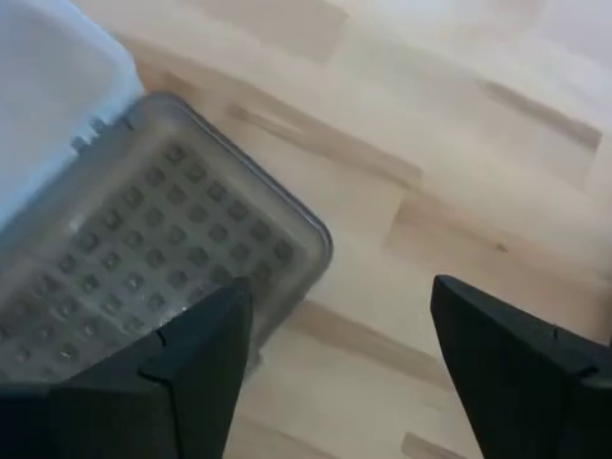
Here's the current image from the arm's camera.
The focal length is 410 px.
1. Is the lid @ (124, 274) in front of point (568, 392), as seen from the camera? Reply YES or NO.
NO
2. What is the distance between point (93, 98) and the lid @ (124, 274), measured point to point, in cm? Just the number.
10.7
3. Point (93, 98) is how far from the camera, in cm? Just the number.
24.7
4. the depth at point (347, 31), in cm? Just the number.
26.4
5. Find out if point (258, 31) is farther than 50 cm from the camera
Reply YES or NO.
NO
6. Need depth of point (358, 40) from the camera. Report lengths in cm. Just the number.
26.4
